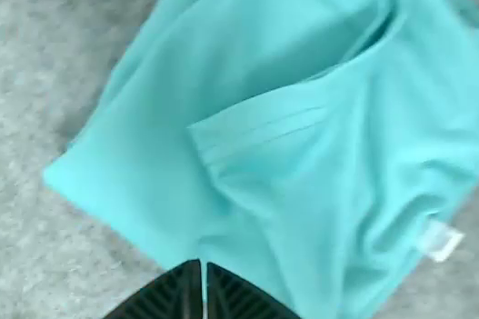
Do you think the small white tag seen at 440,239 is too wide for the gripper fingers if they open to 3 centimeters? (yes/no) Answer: no
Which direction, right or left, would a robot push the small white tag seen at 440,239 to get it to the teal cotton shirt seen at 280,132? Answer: left
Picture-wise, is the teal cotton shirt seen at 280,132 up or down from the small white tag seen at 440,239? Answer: up
